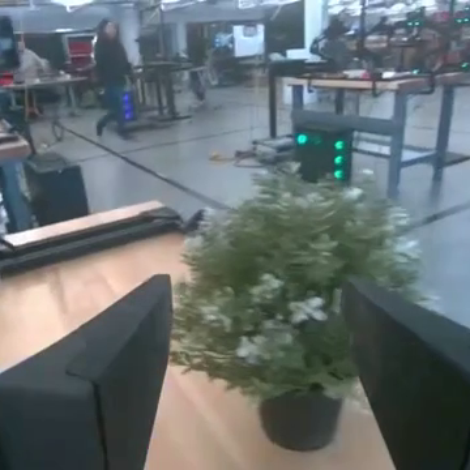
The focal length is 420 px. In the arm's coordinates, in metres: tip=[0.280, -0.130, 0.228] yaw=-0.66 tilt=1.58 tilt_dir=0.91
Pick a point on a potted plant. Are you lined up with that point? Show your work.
Potted plant: pixel (259, 332)
Going straight down, the gripper lands: below the image
Offset right in the image ≈ 0.014 m
Offset up in the image ≈ 0.126 m
Image right, in the arm's axes = (cos(yaw), sin(yaw)) = (cos(-0.66), sin(-0.66)) = (0.790, -0.613)
Image up, in the arm's axes = (-sin(yaw), cos(yaw)) = (0.613, 0.790)
Move = offset right * image right + offset up * image up = 0.014 * (0.790, -0.613) + 0.126 * (0.613, 0.790) = (0.088, 0.091) m
New position = tip + move = (0.280, -0.130) + (0.088, 0.091) = (0.368, -0.039) m
Length of the move = sqrt(0.088^2 + 0.091^2) = 0.127 m
Lined up (within 0.02 m)? 0.127 >= 0.02, so no
